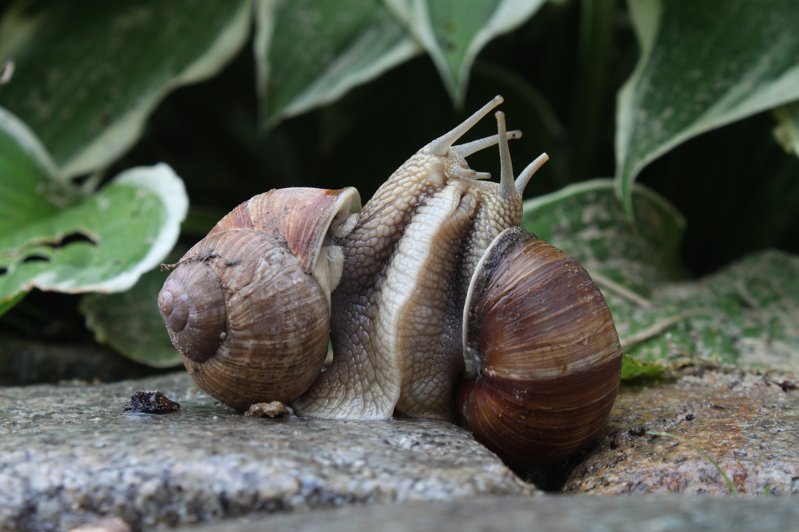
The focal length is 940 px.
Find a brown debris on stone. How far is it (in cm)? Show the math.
Location: (150, 404)
Edge pixels: (126, 404), (180, 405)
Span in the image = √((180 − 126)² + (405 − 404)²) = 54 px
Real span ≈ 1.0 cm
Distance = focal length × real span / span in the image = 940 × 1.0 / 54 = 17.4 cm
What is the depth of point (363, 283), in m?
0.192
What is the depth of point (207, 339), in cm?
16.9
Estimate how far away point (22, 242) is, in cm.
22.3
